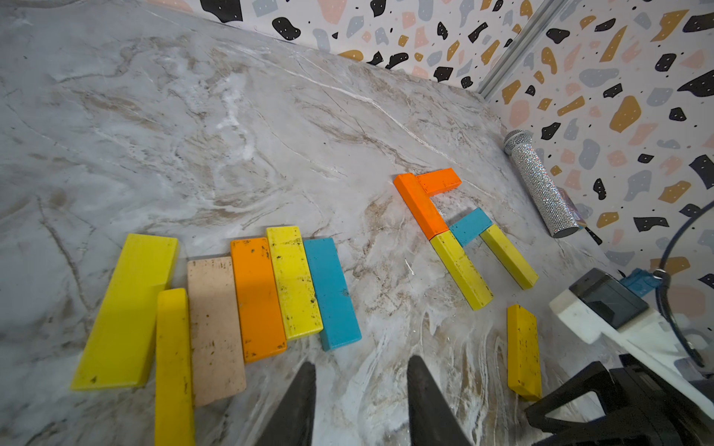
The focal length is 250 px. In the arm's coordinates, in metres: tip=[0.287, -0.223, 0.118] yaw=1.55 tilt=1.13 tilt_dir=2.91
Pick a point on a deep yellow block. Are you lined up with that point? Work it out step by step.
Deep yellow block: pixel (301, 316)
Spot straight below the gripper: (291, 397)
Error right in the image: about -0.003 m
Error up in the image: about 0.048 m
Image right, in the arm's axes = (cos(yaw), sin(yaw)) = (cos(1.55), sin(1.55)) = (0.021, 1.000)
Image up, in the arm's axes = (-sin(yaw), cos(yaw)) = (-1.000, 0.021)
Move = error right * image right + error up * image up = -0.003 * (0.021, 1.000) + 0.048 * (-1.000, 0.021) = (-0.048, -0.002) m
Target = tip + move = (0.287, -0.223) + (-0.048, -0.002) = (0.239, -0.225) m
Length of the move = sqrt((-0.048)^2 + (-0.002)^2) = 0.048 m
Lined up (within 0.02 m)? 0.048 >= 0.02, so no
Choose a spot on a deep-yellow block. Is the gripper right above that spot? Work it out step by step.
Deep-yellow block: pixel (524, 355)
Spot straight below the gripper: (291, 397)
Error right in the image: about 0.237 m
Error up in the image: about 0.039 m
Image right, in the arm's axes = (cos(yaw), sin(yaw)) = (cos(1.55), sin(1.55)) = (0.021, 1.000)
Image up, in the arm's axes = (-sin(yaw), cos(yaw)) = (-1.000, 0.021)
Move = error right * image right + error up * image up = 0.237 * (0.021, 1.000) + 0.039 * (-1.000, 0.021) = (-0.034, 0.238) m
Target = tip + move = (0.287, -0.223) + (-0.034, 0.238) = (0.253, 0.015) m
Length of the move = sqrt((-0.034)^2 + 0.238^2) = 0.240 m
Lined up (within 0.02 m)? 0.240 >= 0.02, so no
